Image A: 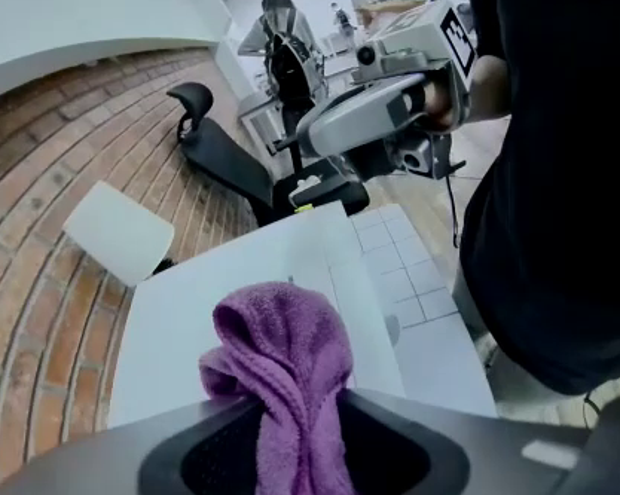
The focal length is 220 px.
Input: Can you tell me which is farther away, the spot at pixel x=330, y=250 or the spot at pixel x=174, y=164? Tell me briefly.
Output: It's the spot at pixel x=174, y=164.
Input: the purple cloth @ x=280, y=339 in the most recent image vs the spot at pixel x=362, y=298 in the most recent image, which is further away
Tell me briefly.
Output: The spot at pixel x=362, y=298 in the most recent image is the farther one.
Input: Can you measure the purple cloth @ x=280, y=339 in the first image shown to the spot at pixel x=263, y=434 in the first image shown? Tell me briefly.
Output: I'd say 0.040 m.
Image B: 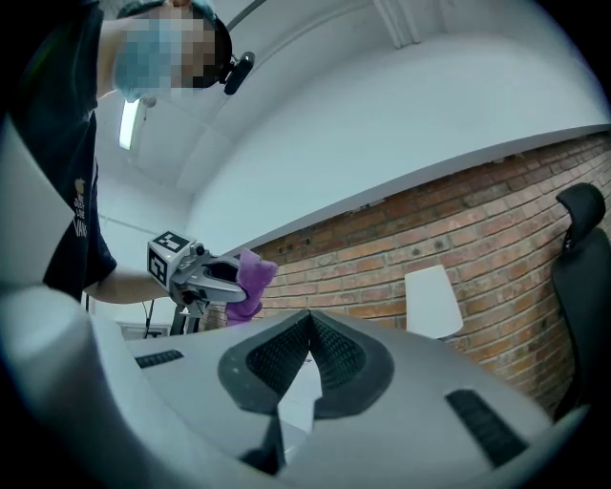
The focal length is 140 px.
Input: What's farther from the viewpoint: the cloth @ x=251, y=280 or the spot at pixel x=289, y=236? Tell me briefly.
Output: The spot at pixel x=289, y=236 is the farther one.
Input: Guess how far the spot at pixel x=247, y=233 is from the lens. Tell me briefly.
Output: It's 0.821 m away.
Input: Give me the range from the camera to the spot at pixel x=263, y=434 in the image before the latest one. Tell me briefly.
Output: Somewhere near 0.069 m.
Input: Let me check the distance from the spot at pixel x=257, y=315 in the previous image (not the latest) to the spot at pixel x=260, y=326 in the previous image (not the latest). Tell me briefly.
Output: approx 0.005 m
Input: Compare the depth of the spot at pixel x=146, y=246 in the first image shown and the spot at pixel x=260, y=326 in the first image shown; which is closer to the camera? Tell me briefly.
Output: The spot at pixel x=260, y=326 in the first image shown sits closer.
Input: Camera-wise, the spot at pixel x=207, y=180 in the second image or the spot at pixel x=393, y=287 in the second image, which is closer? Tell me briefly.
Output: Should be the spot at pixel x=393, y=287 in the second image.
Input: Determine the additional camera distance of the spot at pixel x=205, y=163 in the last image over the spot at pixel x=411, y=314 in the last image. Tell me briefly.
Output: Just about 1.539 m.
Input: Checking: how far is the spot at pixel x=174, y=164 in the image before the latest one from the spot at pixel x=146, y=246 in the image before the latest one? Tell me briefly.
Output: Somewhere around 0.584 m.
